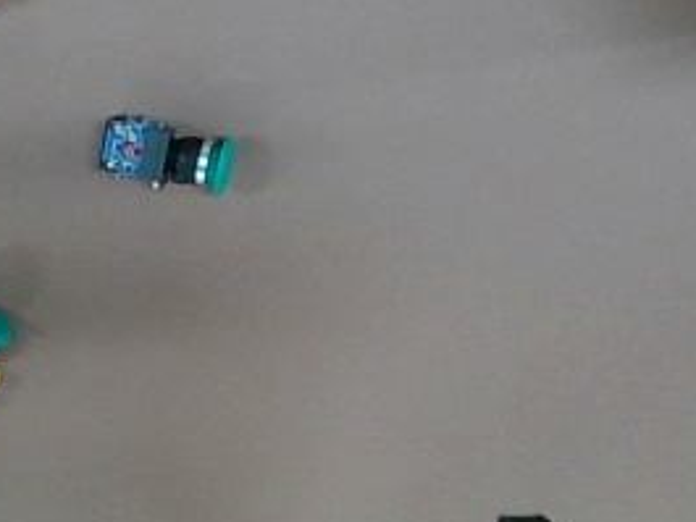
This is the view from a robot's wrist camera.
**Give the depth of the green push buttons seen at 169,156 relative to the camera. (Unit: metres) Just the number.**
0.614

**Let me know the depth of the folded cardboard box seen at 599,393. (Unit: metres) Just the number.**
No folded cardboard box visible

